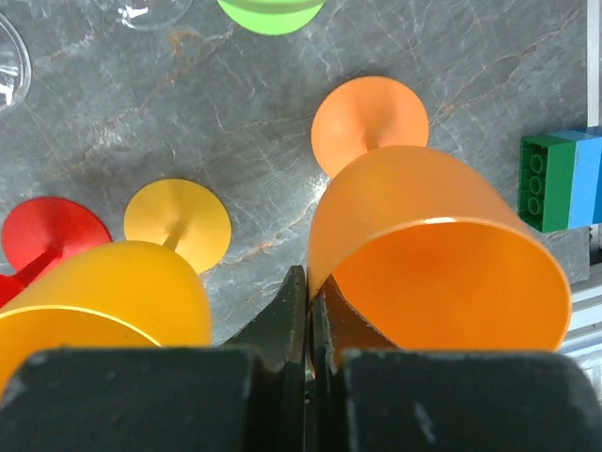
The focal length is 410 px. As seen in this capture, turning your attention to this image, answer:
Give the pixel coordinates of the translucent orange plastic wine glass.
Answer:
(440, 273)

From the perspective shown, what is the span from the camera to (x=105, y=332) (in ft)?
0.58

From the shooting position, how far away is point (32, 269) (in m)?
0.26

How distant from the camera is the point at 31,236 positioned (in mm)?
288

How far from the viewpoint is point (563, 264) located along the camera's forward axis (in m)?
0.33

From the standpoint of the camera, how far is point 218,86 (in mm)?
262

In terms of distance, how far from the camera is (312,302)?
107mm

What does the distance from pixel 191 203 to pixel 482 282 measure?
20.0 centimetres

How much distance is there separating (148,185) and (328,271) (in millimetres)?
209

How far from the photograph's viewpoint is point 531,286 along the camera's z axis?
0.444 feet

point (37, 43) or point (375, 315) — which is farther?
point (37, 43)

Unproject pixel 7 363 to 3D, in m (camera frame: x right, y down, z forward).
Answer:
(-0.109, 0.051, 0.154)

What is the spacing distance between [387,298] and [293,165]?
0.14 meters

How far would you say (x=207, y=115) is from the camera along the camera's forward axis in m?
0.27

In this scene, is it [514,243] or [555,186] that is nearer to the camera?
[514,243]

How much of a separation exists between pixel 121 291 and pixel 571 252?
1.115 ft

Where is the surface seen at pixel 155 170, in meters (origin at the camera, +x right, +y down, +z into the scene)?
(-0.098, -0.037, 0.279)

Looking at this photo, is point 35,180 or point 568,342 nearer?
point 35,180
